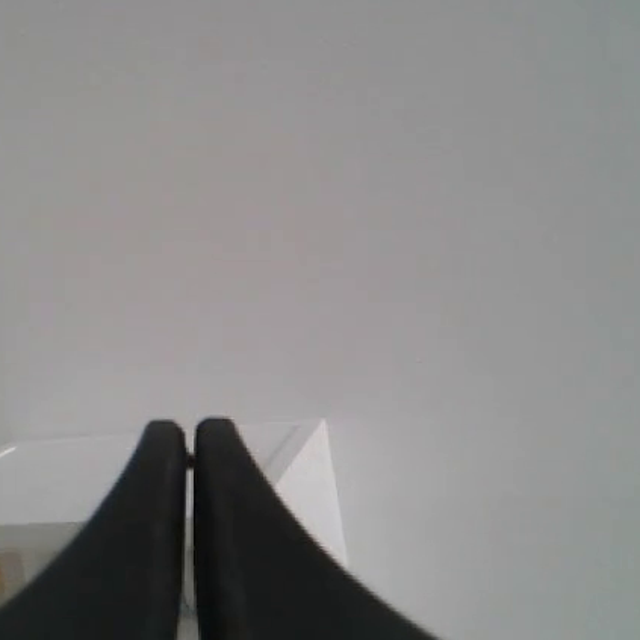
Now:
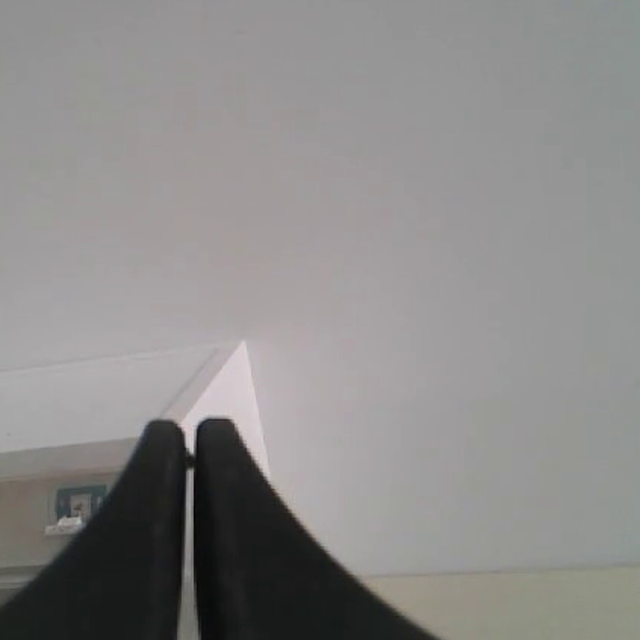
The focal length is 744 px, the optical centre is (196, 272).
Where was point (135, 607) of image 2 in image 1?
on the gripper
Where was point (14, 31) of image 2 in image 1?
[112, 110]
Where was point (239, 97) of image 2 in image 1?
[327, 177]
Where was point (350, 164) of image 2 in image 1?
[438, 246]
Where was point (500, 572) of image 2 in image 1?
out of view
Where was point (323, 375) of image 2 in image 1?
[405, 461]
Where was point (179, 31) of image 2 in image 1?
[269, 113]
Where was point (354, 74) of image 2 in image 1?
[444, 159]
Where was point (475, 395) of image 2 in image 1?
[570, 492]
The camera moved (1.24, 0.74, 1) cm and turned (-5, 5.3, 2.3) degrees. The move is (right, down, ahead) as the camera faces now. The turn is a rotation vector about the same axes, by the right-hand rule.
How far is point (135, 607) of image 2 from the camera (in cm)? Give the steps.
Match in image 1: it moves with the camera, so can't triangulate
Depth by eye ≈ 6.7 cm
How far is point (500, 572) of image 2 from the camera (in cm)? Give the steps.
Match in image 1: out of view, so can't triangulate
Depth by eye ≈ 66.9 cm
